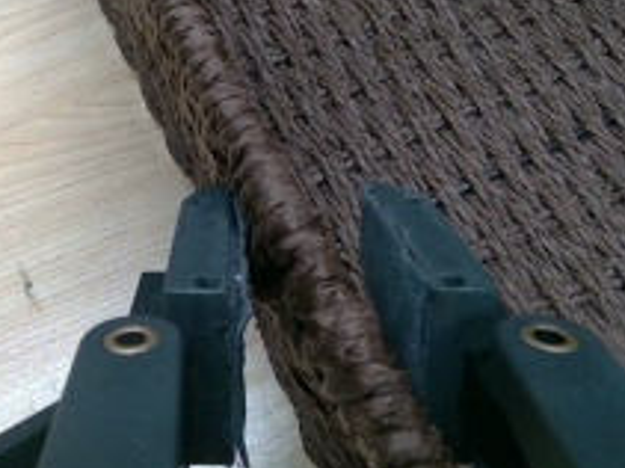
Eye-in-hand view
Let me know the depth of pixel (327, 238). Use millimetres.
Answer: Roughly 93mm from the viewpoint.
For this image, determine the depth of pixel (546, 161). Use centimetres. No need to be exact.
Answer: Its depth is about 22cm.
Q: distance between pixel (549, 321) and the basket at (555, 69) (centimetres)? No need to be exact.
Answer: Close to 18cm.
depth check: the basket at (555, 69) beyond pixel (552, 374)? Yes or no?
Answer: yes
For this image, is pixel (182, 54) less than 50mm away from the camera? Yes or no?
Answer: no
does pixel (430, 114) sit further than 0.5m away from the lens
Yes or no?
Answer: no
